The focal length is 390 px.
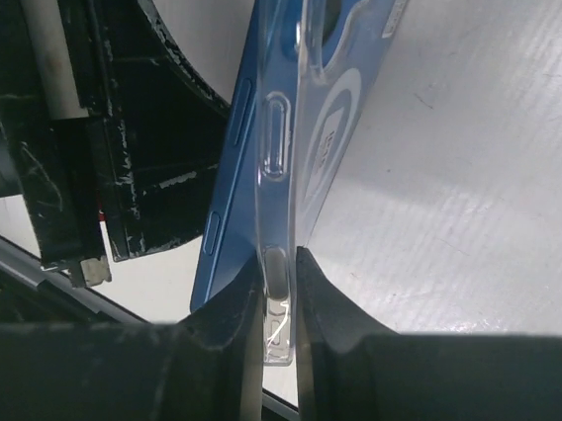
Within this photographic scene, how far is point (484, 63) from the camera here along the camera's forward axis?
125 millimetres

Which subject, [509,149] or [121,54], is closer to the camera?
[121,54]

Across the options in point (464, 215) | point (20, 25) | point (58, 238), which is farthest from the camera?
point (464, 215)

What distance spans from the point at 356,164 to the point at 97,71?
103 mm

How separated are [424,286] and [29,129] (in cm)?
16.1

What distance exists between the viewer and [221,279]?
0.398ft

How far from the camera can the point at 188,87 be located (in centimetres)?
11.8

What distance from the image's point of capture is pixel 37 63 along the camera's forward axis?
0.273ft

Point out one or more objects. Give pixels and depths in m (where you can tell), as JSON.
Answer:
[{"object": "clear phone case", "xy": [336, 77]}, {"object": "worktop", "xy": [480, 185], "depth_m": 0.144}]

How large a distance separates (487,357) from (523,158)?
0.126 meters

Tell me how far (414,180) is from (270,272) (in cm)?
7.5

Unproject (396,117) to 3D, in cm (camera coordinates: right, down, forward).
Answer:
(4.3, -3.5, 14.5)

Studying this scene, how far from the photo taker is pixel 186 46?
0.166 meters

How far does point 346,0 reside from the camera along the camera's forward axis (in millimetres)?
98

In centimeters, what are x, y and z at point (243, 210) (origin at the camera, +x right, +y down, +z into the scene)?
(-1.1, 0.0, 11.1)

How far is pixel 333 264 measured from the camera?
0.629 feet

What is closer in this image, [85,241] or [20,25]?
[20,25]

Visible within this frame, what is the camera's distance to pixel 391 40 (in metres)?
0.132
